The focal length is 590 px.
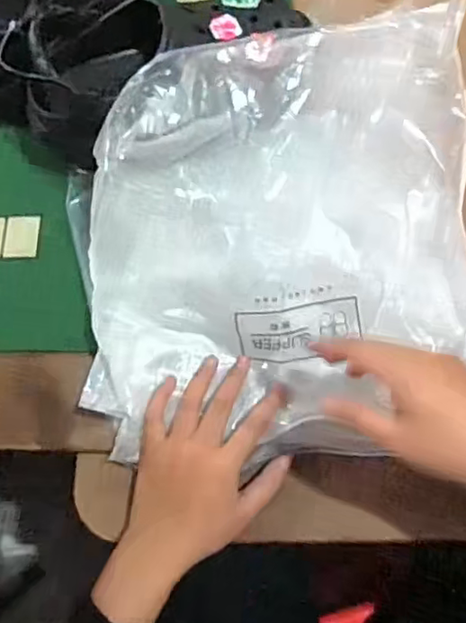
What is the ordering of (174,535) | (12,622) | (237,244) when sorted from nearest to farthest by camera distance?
(174,535) → (237,244) → (12,622)

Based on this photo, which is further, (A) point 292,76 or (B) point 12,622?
(B) point 12,622

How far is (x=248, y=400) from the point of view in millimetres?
466

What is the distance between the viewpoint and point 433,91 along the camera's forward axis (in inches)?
17.41

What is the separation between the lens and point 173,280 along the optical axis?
1.535ft

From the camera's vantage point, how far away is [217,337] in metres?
0.475

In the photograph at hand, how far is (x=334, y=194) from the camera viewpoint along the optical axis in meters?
0.450

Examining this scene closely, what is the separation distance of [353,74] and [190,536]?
1.159 ft

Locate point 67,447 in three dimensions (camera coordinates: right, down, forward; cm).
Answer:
(-12.9, 10.7, 46.6)

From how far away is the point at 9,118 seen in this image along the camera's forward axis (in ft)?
1.842

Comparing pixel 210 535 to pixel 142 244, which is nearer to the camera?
pixel 210 535

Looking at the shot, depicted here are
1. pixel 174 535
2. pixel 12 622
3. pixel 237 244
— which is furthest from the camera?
pixel 12 622

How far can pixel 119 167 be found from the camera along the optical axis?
445 millimetres

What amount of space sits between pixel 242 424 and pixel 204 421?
29mm

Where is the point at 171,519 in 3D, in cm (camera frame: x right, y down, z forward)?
(-4.3, 14.4, 40.9)

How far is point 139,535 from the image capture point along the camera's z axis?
413 mm

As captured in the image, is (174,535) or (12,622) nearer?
(174,535)

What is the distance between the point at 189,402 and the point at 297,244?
0.149m

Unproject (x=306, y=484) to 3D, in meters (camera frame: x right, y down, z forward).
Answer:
(0.058, 0.137, 0.459)

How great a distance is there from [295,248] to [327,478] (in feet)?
0.593

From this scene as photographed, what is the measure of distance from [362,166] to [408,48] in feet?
0.302

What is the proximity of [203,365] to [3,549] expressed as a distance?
2.446ft

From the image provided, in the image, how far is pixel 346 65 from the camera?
0.435 meters
